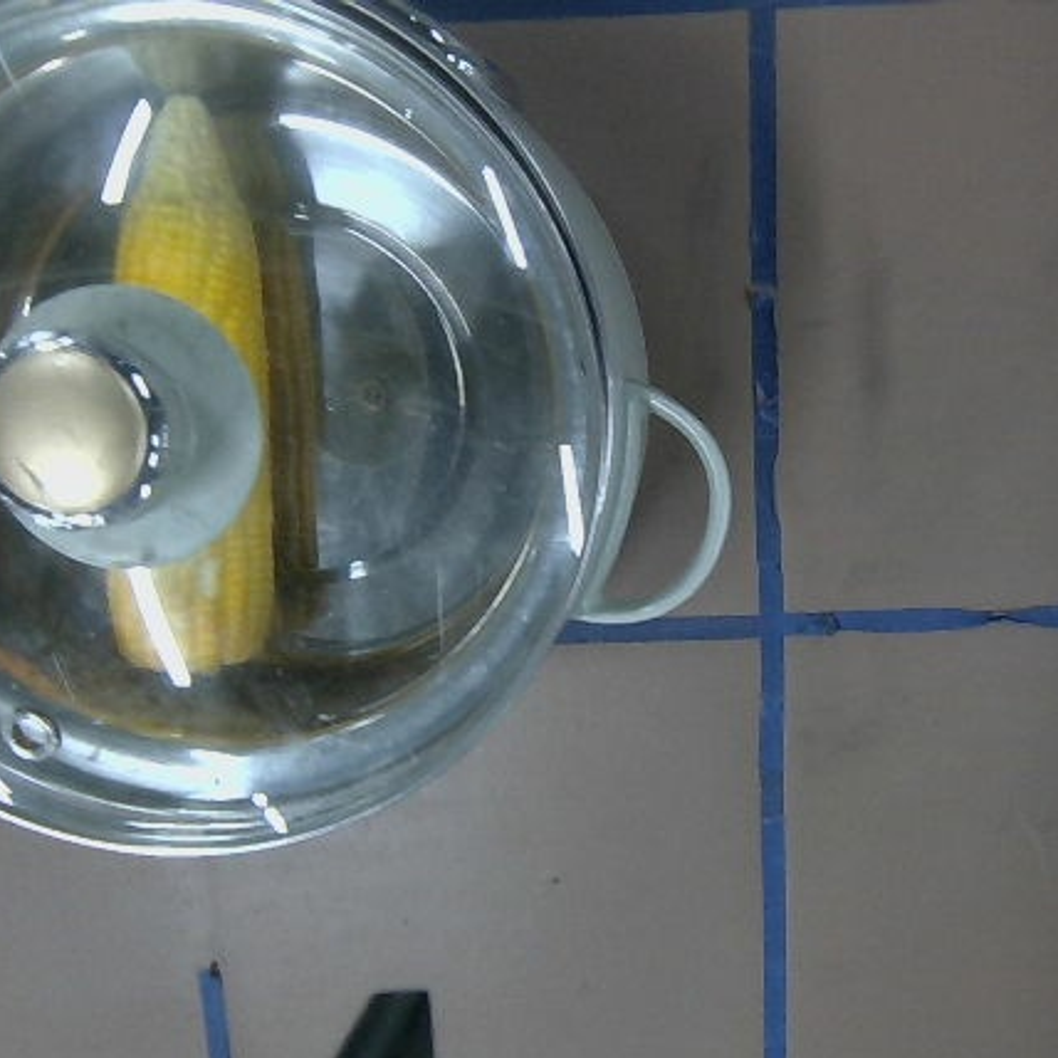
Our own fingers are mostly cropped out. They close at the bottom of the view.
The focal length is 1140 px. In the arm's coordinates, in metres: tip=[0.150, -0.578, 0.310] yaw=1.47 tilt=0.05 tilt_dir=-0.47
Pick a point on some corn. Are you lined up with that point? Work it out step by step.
Corn: at (186, 245)
Going straight down, the gripper lands at: (735, 634)
Offset right in the image ~ -0.170 m
Offset up in the image ~ 0.142 m
Image right, in the arm's axes = (cos(yaw), sin(yaw)) = (cos(1.47), sin(1.47)) = (0.101, 0.995)
Image up, in the arm's axes = (-sin(yaw), cos(yaw)) = (-0.995, 0.101)
Move = offset right * image right + offset up * image up = -0.170 * (0.101, 0.995) + 0.142 * (-0.995, 0.101) = (-0.158, -0.155) m
Goal = tip + move = (0.150, -0.578) + (-0.158, -0.155) = (-0.008, -0.733) m
Distance to move = sqrt((-0.158)**2 + (-0.155)**2) = 0.221 m
Lined up (within 0.02 m)? 0.221 >= 0.02, so no
